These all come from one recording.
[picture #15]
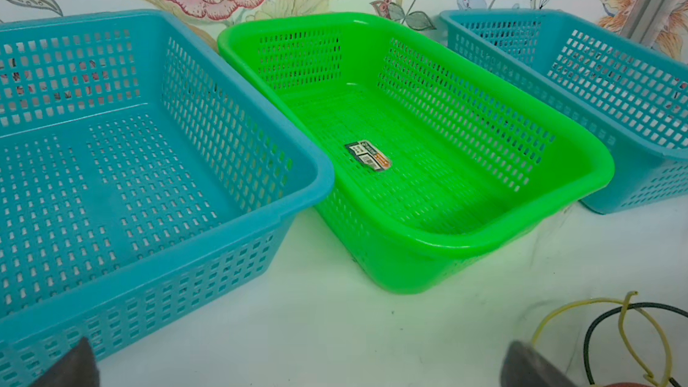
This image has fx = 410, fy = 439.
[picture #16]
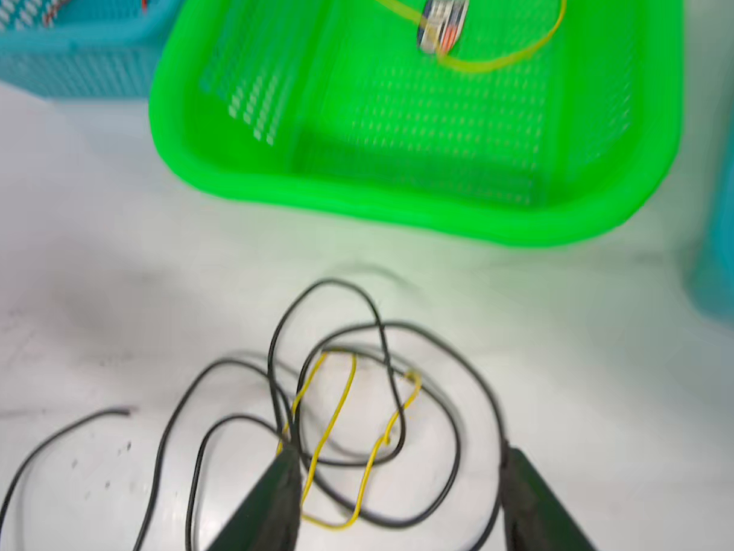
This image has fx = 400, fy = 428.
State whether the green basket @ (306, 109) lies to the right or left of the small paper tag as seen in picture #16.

Left

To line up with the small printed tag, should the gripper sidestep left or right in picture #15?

Right

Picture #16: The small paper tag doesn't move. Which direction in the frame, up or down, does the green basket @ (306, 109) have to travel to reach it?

Up

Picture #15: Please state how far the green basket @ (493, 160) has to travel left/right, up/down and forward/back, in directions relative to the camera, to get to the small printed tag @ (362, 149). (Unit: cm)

Left 13.9 cm / up 1.0 cm / forward 2.7 cm

